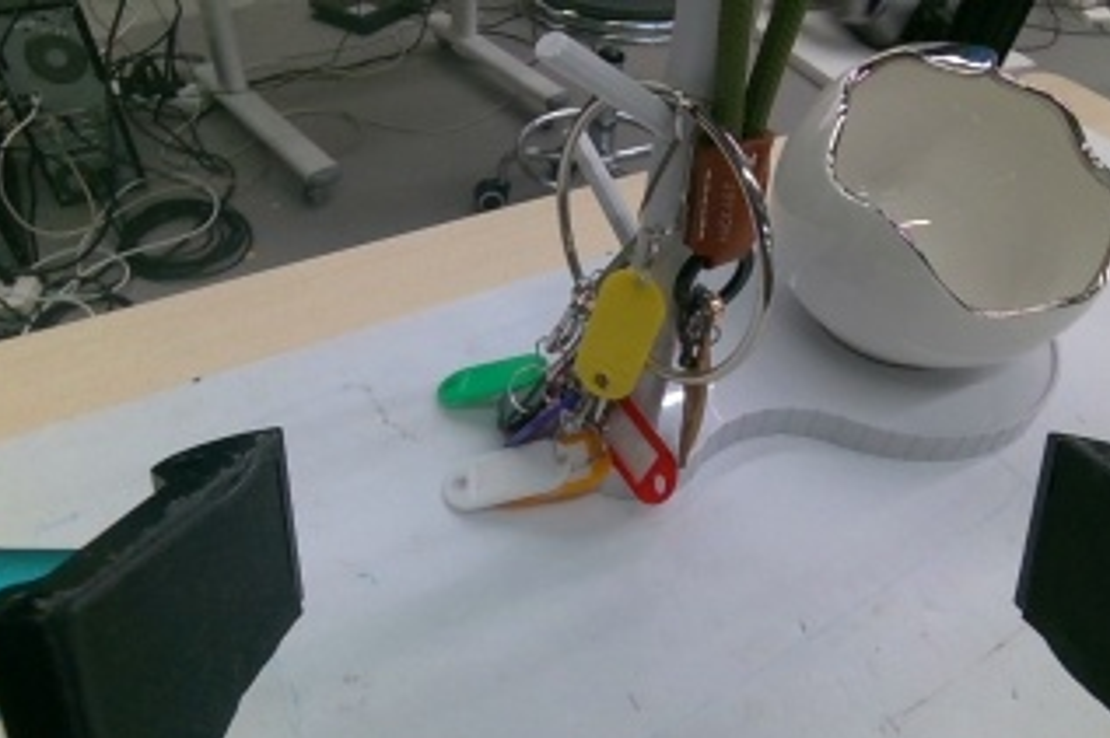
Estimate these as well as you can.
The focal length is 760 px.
Is the bowl @ (961,211) more than 5.5 cm wide, edge to edge?
A: Yes
B: No
Answer: A
hey which is further back, the keys @ (593,410) or the bowl @ (961,211)
A: the bowl
B: the keys
Answer: A
